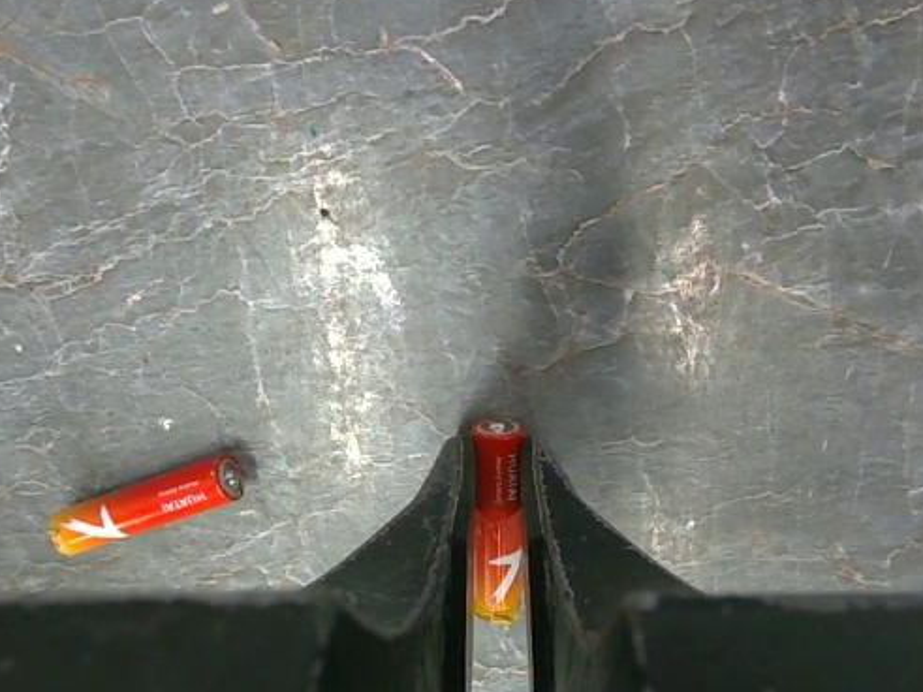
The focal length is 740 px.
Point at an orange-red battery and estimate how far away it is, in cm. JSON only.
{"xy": [203, 486], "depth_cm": 14.8}
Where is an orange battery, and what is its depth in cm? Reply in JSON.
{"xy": [497, 533], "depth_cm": 14.8}
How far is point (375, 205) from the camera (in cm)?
13.8
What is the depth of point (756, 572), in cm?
15.7
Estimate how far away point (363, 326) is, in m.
0.15
